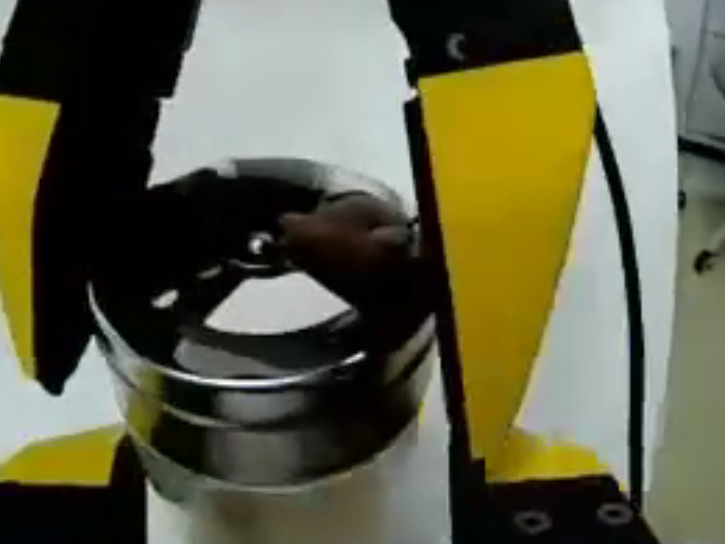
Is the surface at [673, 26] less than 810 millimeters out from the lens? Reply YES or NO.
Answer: NO
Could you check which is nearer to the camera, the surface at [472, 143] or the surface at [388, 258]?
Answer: surface at [472, 143]
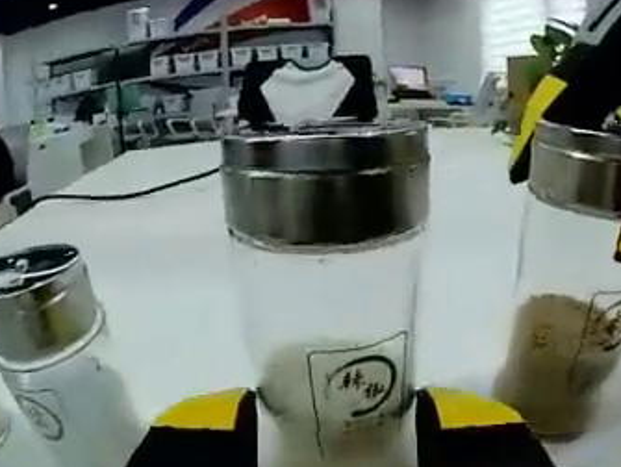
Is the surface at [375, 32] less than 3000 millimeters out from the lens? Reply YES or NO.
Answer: NO
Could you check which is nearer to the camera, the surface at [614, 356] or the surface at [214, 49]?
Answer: surface at [614, 356]
